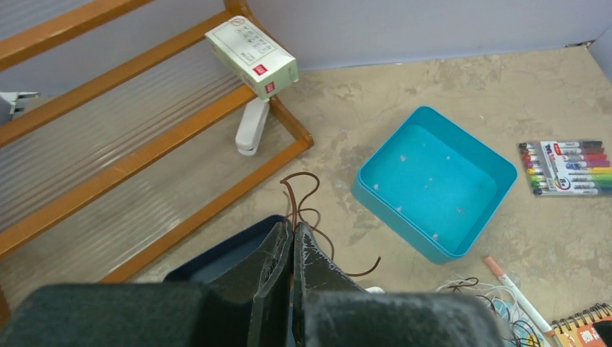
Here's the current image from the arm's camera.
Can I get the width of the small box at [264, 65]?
6.0 cm.

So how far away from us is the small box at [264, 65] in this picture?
35.0 cm.

